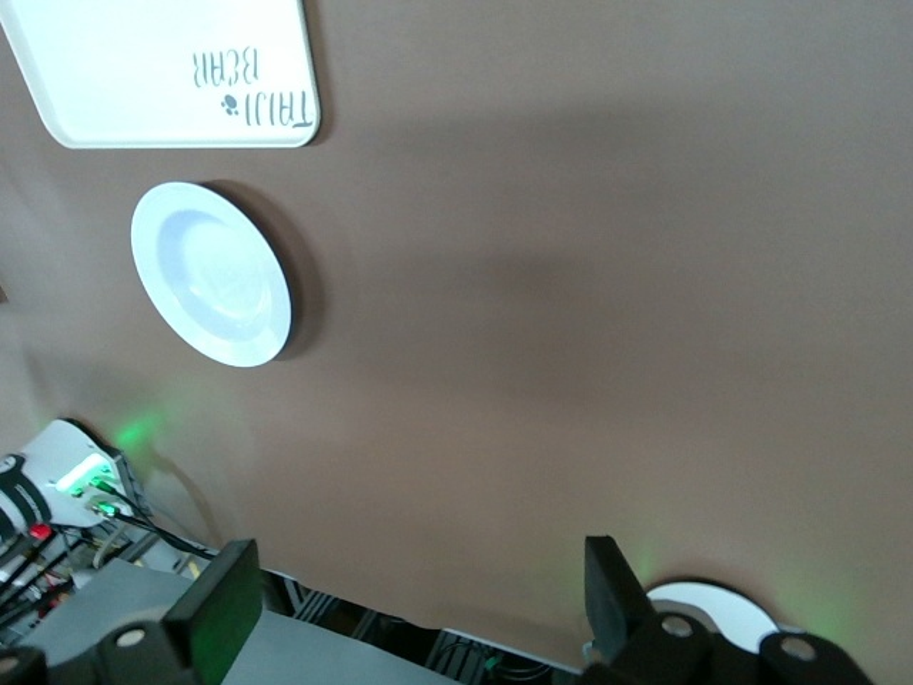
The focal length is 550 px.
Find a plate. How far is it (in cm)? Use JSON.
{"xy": [210, 271], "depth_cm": 63.9}
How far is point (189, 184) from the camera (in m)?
0.55
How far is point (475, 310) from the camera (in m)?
0.53
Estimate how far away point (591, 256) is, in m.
0.46
